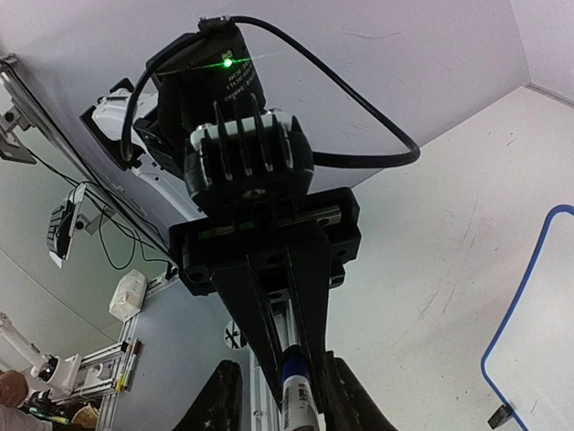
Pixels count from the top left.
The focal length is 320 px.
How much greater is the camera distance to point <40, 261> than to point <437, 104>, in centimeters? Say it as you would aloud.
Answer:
sixty-one centimetres
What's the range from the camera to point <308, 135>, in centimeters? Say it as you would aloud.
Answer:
sixty-six centimetres
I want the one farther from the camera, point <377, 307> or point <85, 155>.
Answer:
point <85, 155>
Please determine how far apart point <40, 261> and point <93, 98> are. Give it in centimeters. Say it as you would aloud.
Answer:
one hundred nineteen centimetres
